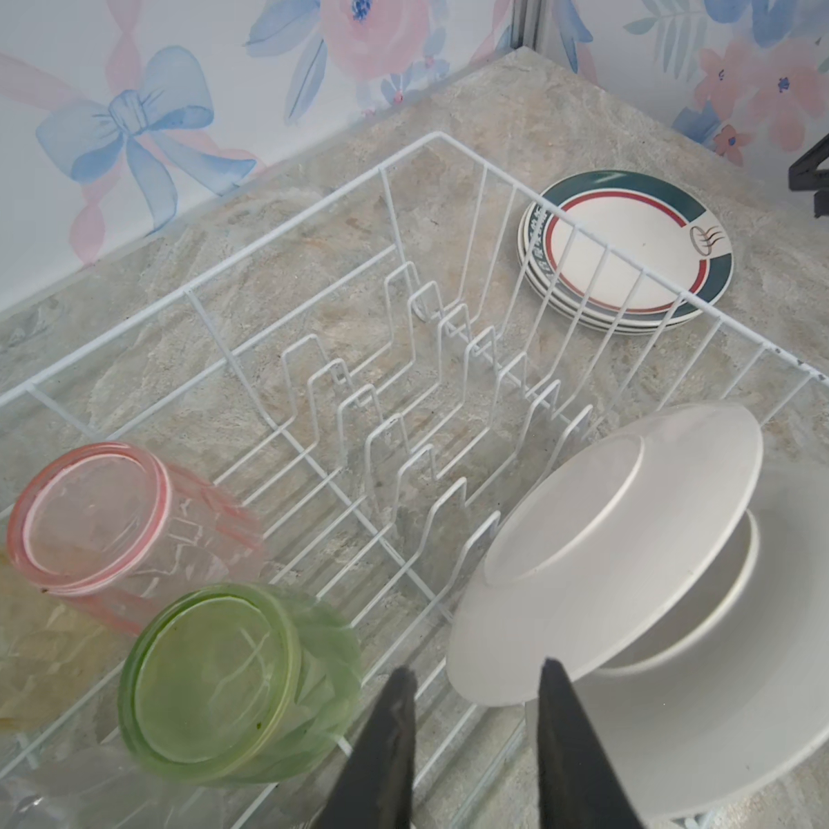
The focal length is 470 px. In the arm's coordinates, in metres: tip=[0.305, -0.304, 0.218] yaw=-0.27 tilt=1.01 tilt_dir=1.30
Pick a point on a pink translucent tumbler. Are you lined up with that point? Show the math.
Pink translucent tumbler: at (125, 533)
Going straight down, the gripper lands at: (459, 715)
Error right in the image ~ -0.142 m
Error up in the image ~ 0.060 m
Image right, in the arm's axes = (cos(yaw), sin(yaw)) = (cos(-0.27), sin(-0.27)) = (0.964, -0.267)
Image up, in the arm's axes = (-sin(yaw), cos(yaw)) = (0.267, 0.964)
Move = error right * image right + error up * image up = -0.142 * (0.964, -0.267) + 0.060 * (0.267, 0.964) = (-0.121, 0.096) m
New position = tip + move = (0.305, -0.304) + (-0.121, 0.096) = (0.184, -0.208) m
Length of the move = sqrt((-0.121)**2 + 0.096**2) = 0.154 m
Lined up (within 0.02 m)? 0.154 >= 0.02, so no
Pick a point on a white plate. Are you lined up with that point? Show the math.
White plate: at (622, 528)
Going straight down, the gripper lands at: (459, 715)
Error right in the image ~ 0.060 m
Error up in the image ~ 0.054 m
Image right, in the arm's axes = (cos(yaw), sin(yaw)) = (cos(-0.27), sin(-0.27)) = (0.964, -0.267)
Image up, in the arm's axes = (-sin(yaw), cos(yaw)) = (0.267, 0.964)
Move = error right * image right + error up * image up = 0.060 * (0.964, -0.267) + 0.054 * (0.267, 0.964) = (0.072, 0.036) m
New position = tip + move = (0.305, -0.304) + (0.072, 0.036) = (0.377, -0.268) m
Length of the move = sqrt(0.072**2 + 0.036**2) = 0.080 m
Lined up (within 0.02 m)? 0.080 >= 0.02, so no
